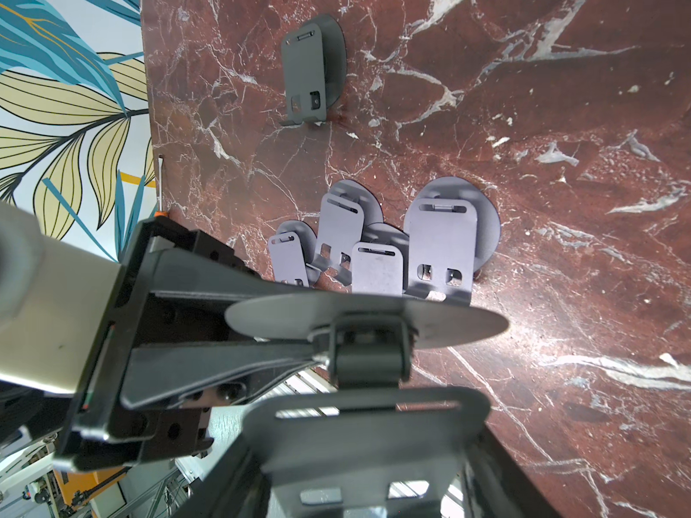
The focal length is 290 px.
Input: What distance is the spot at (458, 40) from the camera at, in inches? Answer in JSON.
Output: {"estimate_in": 8.8}
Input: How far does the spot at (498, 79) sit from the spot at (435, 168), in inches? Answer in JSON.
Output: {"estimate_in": 3.0}
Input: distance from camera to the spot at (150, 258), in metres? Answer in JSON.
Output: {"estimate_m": 0.140}
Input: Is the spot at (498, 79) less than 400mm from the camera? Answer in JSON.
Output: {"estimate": true}
